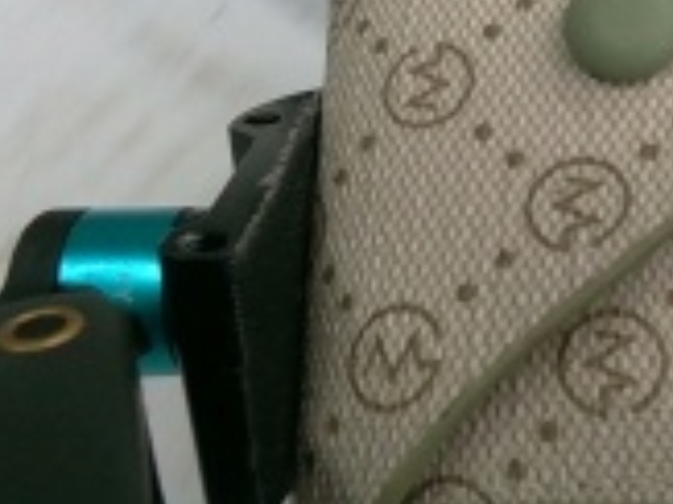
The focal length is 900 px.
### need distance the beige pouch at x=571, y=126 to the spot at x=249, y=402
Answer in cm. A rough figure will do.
4 centimetres

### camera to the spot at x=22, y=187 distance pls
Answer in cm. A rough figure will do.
20 centimetres

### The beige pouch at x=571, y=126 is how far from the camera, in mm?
87 millimetres

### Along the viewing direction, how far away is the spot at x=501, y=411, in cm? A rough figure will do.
8 centimetres

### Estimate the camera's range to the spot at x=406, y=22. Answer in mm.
96 millimetres

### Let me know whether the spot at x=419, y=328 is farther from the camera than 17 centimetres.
No

